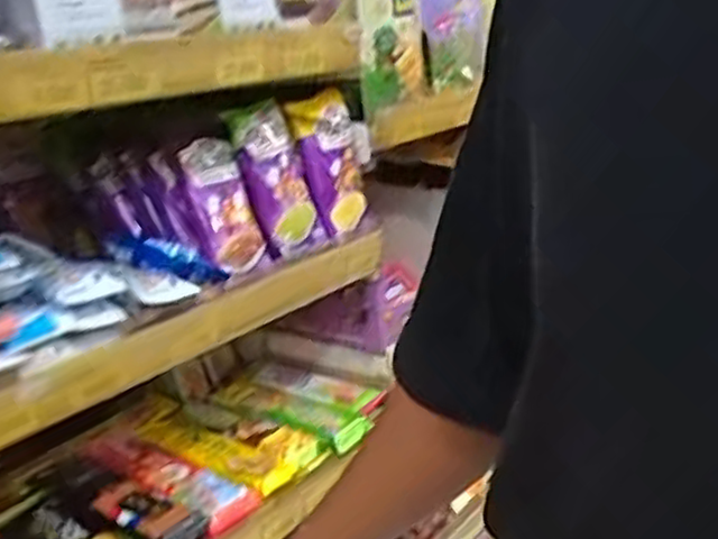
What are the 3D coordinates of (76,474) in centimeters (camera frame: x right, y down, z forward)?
(-26.6, 19.3, 73.9)

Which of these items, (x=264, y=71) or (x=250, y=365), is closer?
(x=264, y=71)

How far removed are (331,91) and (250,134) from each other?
0.346 feet

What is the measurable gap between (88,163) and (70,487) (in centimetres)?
30.1

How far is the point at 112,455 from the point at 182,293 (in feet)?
0.861

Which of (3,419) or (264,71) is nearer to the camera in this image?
(3,419)

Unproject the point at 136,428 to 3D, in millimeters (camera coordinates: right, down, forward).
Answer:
(-237, 169, 837)

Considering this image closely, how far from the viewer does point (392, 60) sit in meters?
0.776

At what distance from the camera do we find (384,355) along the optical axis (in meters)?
0.835

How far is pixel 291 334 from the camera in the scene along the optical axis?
3.031ft

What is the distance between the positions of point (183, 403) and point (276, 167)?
0.322 m

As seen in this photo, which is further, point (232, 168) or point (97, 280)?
point (232, 168)

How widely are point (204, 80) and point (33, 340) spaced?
22.6 centimetres

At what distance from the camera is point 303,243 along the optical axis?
0.709 m

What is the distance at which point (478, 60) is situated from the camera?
90.8 centimetres

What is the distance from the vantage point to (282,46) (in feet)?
2.148

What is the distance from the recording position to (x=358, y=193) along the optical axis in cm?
77.1

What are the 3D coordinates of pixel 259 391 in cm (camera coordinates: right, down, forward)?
(-10.9, 13.4, 87.1)

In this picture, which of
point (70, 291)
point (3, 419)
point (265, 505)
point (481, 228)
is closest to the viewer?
point (481, 228)

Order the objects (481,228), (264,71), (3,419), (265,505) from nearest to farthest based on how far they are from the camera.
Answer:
(481,228) → (3,419) → (264,71) → (265,505)

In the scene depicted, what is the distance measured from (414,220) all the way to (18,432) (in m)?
0.572

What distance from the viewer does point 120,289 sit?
1.883 ft

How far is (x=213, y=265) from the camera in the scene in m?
0.650
